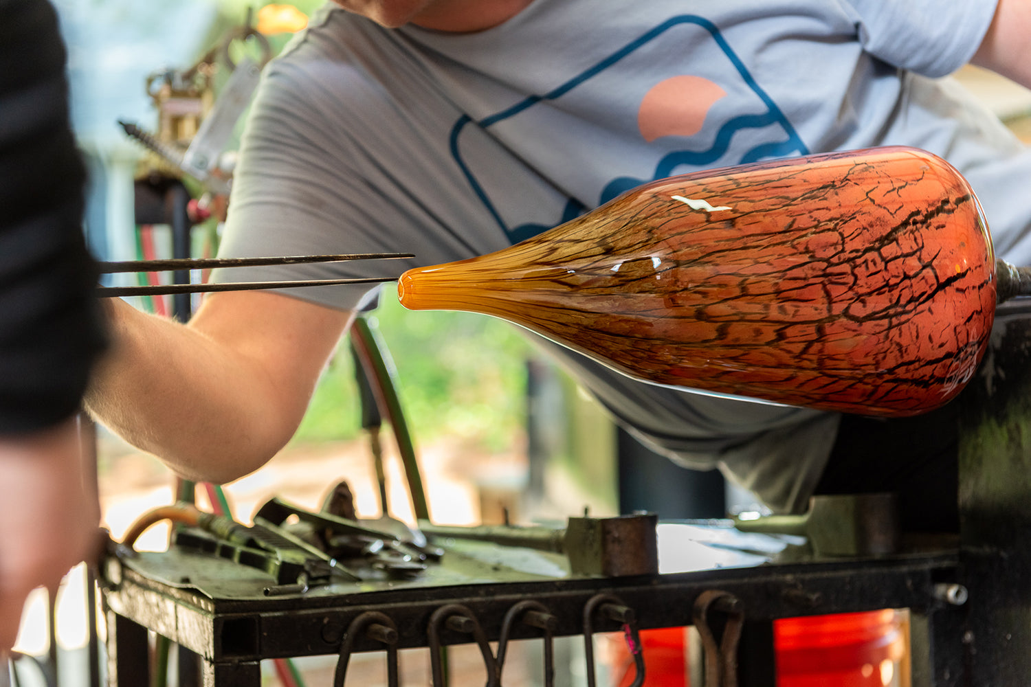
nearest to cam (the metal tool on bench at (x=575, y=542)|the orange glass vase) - the orange glass vase
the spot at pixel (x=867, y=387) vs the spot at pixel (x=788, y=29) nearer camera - the spot at pixel (x=867, y=387)
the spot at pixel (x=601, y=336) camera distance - 86 cm
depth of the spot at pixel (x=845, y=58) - 116 cm
